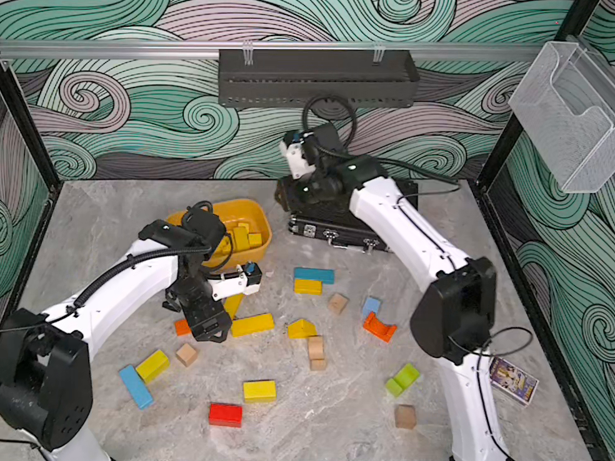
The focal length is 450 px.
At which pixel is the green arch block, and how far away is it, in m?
(408, 375), 0.869 m
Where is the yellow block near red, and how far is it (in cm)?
(257, 391), 85.5 cm
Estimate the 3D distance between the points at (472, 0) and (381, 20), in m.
0.179
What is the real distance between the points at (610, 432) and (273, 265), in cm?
71.7
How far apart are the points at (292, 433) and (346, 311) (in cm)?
27.8
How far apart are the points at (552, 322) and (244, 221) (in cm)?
73.2
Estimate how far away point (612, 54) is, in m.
0.842
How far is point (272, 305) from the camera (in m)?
1.003
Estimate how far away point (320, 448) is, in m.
0.814
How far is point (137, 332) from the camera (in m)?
0.955
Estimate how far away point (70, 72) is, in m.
1.030
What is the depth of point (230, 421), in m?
0.812
